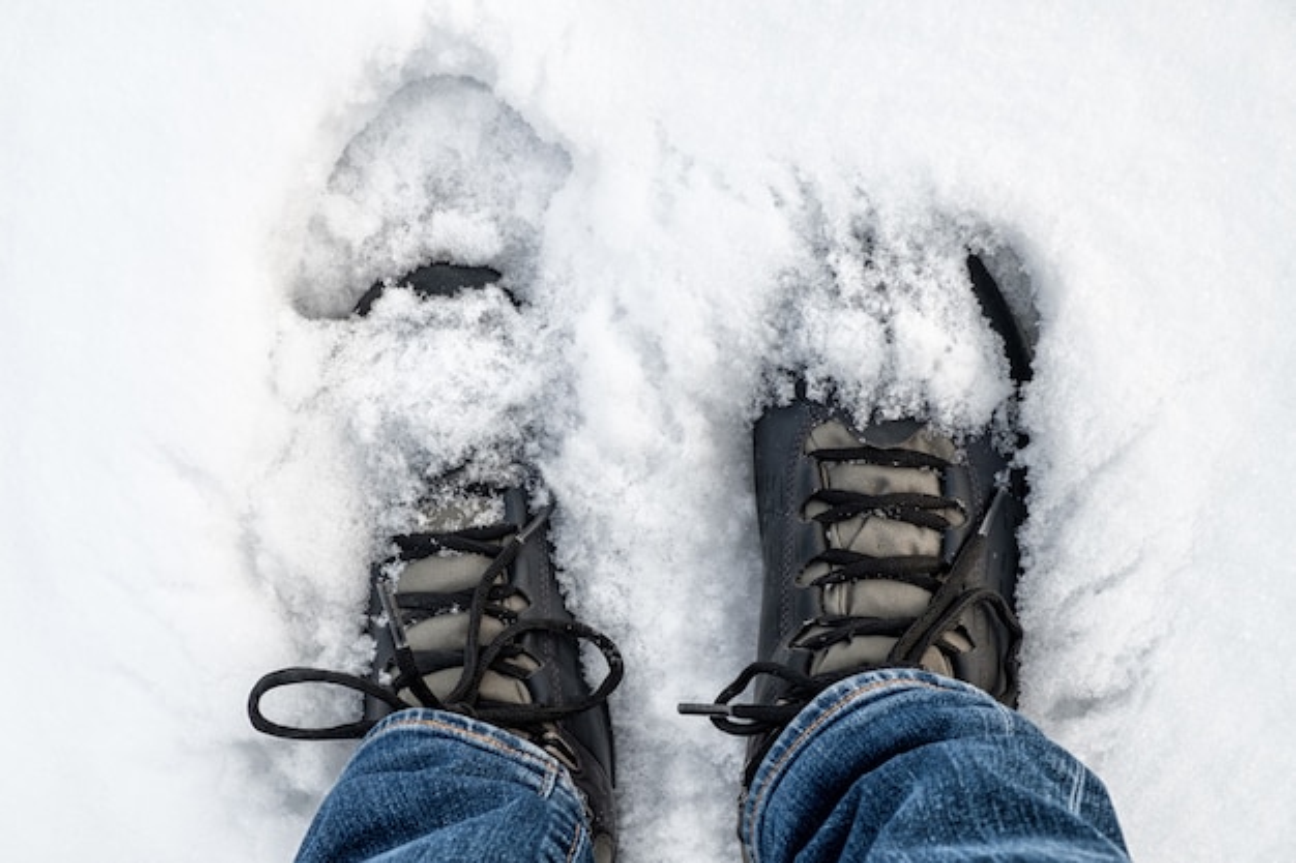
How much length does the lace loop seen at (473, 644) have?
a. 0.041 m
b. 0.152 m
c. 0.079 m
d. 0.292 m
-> b
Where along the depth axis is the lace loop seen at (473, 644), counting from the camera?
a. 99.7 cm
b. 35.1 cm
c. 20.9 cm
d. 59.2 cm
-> d
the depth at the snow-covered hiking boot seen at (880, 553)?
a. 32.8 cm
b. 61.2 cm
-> b
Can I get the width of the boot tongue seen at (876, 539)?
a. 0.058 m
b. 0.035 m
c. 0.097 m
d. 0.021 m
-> a
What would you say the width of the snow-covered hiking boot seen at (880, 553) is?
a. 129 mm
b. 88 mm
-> a
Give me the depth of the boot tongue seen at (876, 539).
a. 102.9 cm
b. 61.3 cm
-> b
